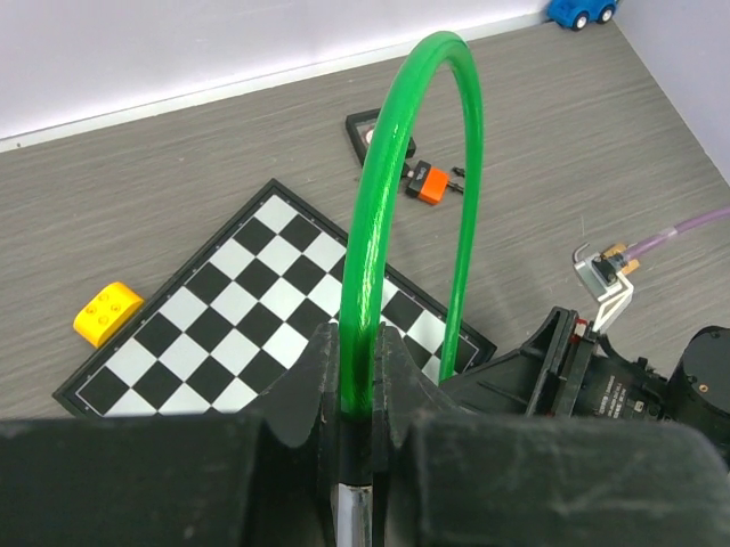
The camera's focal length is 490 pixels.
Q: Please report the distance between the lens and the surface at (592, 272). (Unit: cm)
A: 40 centimeters
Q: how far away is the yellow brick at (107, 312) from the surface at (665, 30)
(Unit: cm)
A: 83 centimeters
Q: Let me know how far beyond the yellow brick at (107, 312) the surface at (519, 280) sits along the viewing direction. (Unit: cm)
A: 11 centimeters
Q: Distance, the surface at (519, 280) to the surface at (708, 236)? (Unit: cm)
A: 28 centimeters
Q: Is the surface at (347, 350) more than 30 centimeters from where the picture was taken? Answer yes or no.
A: No
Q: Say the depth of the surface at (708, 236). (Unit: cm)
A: 64 centimeters
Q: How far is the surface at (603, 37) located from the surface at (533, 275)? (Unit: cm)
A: 43 centimeters
